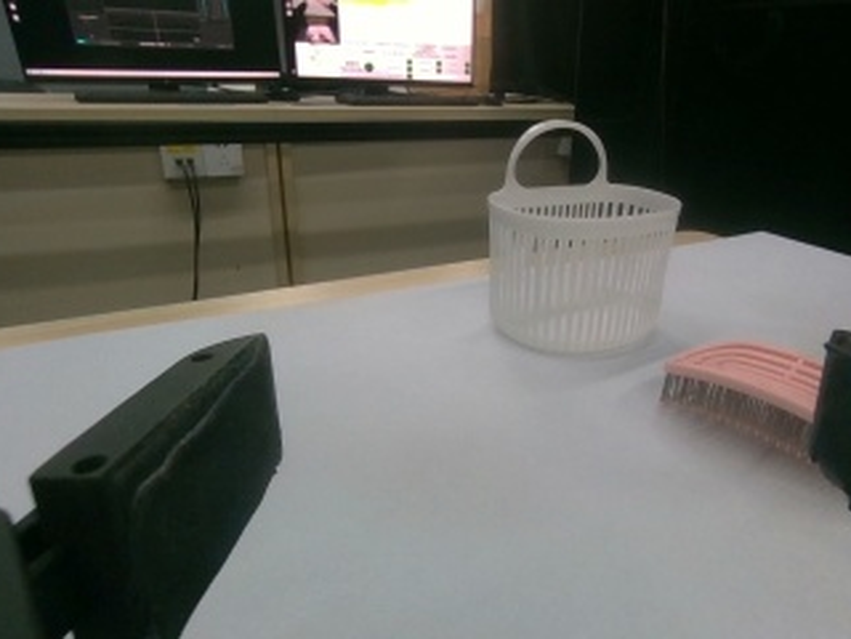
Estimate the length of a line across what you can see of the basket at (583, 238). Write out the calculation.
Actual size: about 11.7 cm
Edge pixels: (490, 222), (665, 257)
Size in the image = sqrt((665 - 490)^2 + (257 - 222)^2) = 178 px
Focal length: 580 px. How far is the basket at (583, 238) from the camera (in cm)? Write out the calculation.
Distance = focal length * actual size / size in the image = 580 * 11.7 / 178 = 38.1 cm
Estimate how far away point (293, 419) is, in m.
0.30
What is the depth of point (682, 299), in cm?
49.0
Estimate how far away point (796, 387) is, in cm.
29.0
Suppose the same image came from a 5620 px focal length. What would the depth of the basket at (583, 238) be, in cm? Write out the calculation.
Distance = focal length * actual size / size in the image = 5620 * 11.7 / 178 = 369.4 cm
